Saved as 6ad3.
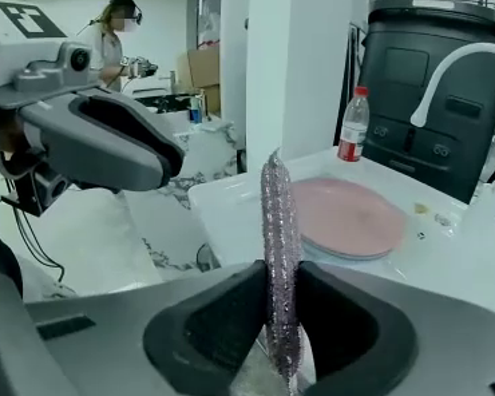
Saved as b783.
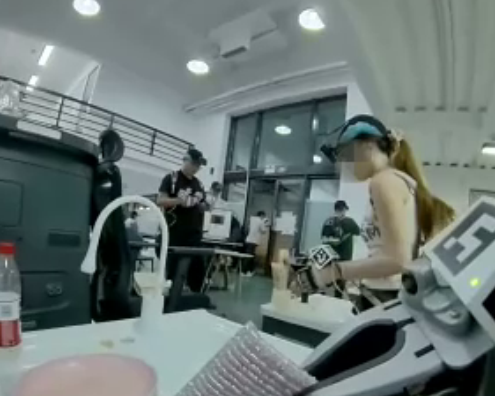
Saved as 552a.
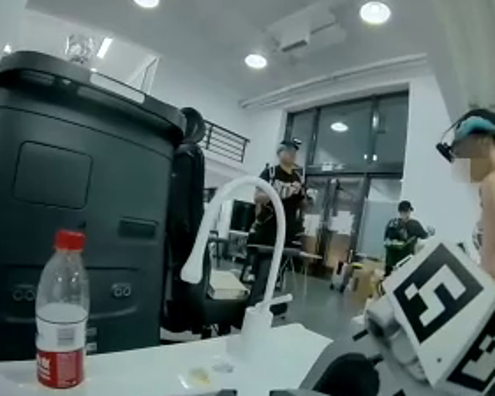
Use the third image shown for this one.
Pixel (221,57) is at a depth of 245 inches.
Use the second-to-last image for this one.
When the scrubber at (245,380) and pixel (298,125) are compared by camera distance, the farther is pixel (298,125).
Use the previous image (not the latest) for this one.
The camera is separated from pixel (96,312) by 40 inches.
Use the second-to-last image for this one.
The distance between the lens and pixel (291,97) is 238 inches.
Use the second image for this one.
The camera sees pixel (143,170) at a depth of 264 inches.
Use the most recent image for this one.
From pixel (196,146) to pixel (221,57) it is 244 inches.
